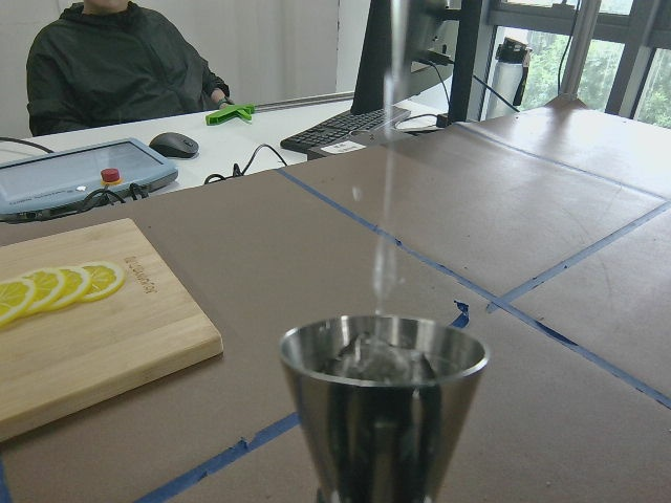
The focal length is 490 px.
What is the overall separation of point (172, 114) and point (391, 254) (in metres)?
1.098

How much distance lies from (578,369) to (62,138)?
1134mm

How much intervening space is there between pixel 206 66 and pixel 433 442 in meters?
1.765

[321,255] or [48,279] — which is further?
[321,255]

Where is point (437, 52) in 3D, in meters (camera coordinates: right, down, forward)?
(0.216, -0.428, 1.035)

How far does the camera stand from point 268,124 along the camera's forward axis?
4.124 feet

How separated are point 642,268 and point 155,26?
149.3 cm

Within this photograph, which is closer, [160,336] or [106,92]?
[160,336]

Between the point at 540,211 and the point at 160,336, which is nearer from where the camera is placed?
the point at 160,336

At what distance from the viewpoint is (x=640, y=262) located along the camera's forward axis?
532mm

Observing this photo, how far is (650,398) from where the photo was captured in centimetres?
36.0

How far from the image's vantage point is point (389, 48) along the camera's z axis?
848mm

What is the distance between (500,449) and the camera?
1.040 feet

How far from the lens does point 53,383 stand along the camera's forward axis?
327mm

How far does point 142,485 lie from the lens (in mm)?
285

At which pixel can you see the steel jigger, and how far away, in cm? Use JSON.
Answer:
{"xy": [383, 402], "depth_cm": 12.8}

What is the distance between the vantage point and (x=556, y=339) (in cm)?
41.5

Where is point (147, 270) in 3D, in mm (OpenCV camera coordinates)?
(-173, 15, 447)
